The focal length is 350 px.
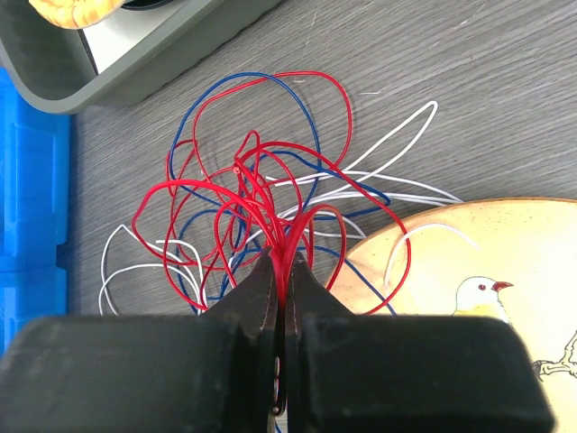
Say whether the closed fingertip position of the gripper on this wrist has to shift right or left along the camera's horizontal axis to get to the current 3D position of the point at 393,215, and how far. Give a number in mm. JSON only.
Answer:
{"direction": "right", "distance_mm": 58}

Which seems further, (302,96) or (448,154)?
(302,96)

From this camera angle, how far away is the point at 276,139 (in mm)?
236

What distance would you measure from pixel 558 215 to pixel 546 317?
0.05 m

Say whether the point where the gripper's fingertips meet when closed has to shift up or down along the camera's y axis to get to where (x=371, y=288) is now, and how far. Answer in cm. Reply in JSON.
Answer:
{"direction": "down", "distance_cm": 2.2}

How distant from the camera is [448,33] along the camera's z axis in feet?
0.63

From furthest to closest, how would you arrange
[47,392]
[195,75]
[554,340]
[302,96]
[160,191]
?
[160,191] → [195,75] → [302,96] → [554,340] → [47,392]

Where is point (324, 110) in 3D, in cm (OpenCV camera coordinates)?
(2.1, -6.6, 22.2)

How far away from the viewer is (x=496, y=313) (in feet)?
0.59

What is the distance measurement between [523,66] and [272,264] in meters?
0.17

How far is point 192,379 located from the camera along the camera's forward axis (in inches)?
1.21

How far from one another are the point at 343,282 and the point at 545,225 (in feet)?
0.33

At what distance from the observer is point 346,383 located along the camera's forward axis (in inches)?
1.19

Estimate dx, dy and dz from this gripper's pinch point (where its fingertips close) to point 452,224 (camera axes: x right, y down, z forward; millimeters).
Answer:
(83, -14, 25)

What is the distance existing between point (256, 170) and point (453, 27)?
5.57 inches

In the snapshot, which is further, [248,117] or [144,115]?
[144,115]

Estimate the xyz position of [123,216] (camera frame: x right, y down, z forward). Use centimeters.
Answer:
(-14.1, 0.1, 29.6)

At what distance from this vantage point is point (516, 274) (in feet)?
0.57

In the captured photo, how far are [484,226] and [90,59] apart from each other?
29.5cm

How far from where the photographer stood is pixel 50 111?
23.1 cm

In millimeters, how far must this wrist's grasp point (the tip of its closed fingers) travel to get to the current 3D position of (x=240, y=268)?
110

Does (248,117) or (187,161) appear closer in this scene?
(248,117)

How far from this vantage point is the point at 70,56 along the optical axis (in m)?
0.28

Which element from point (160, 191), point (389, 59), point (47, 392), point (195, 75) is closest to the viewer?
point (47, 392)

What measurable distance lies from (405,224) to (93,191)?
267 millimetres

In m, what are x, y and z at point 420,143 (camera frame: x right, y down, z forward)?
(0.074, -0.041, 0.201)

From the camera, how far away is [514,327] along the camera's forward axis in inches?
7.04
